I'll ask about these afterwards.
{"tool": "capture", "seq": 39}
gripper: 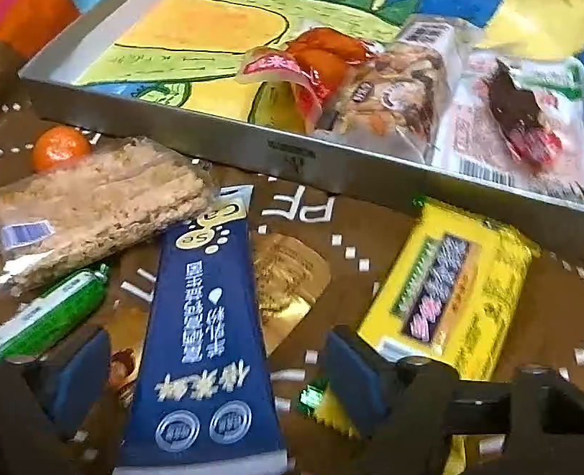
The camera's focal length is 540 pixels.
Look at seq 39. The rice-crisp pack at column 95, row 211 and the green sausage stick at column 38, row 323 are 55 mm apart.
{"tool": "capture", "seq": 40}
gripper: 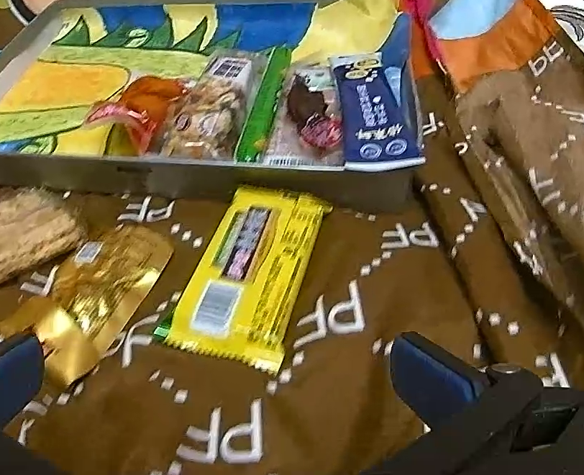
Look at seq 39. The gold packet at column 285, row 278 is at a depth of 210 mm.
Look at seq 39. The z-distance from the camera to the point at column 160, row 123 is 265 mm.
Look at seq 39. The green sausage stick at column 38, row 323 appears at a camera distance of 179 mm.
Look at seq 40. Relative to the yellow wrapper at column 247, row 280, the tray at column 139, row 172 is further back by 62 mm.
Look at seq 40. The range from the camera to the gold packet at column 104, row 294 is 254 mm.
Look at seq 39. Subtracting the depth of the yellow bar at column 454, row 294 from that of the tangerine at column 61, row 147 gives 66 mm.
